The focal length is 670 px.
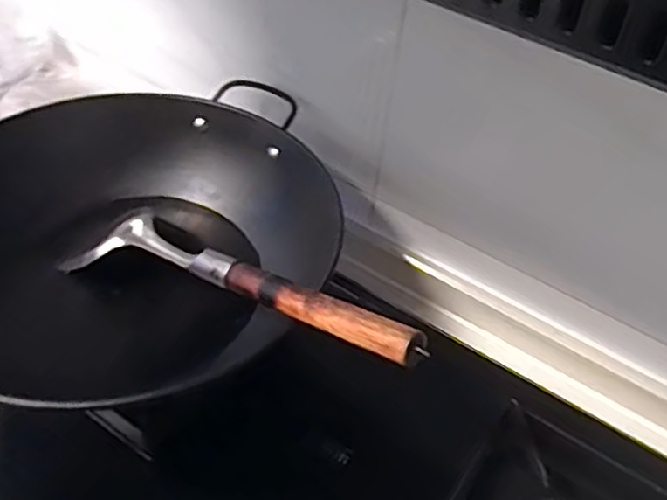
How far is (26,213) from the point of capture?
0.65m

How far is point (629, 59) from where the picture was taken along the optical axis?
50.7 cm

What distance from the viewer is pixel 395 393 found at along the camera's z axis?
0.56 meters

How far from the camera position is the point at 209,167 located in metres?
0.70

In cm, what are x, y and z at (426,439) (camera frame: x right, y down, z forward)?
(7.9, 16.2, 57.0)

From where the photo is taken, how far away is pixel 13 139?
2.048ft

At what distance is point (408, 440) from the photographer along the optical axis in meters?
0.57

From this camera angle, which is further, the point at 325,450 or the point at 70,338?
the point at 70,338

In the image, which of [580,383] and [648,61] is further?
[580,383]

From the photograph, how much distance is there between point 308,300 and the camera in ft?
1.53

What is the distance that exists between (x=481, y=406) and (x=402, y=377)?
8.0cm

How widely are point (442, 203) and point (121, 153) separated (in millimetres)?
332

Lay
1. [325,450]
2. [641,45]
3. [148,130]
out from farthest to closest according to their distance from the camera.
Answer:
[148,130]
[325,450]
[641,45]

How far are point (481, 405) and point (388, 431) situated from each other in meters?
0.09

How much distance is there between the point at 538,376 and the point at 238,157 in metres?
0.40

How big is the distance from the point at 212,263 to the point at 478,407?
263 mm

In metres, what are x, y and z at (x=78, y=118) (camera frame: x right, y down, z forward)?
(-0.250, -0.129, 0.653)

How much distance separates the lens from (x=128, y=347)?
0.61 meters

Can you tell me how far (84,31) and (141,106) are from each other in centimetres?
32.1

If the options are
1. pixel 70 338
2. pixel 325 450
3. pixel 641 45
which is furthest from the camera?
pixel 70 338

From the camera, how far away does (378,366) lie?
1.838 ft

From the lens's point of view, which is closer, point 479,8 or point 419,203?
point 479,8

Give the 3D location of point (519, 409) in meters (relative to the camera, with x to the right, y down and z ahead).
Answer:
(0.164, 0.141, 0.588)
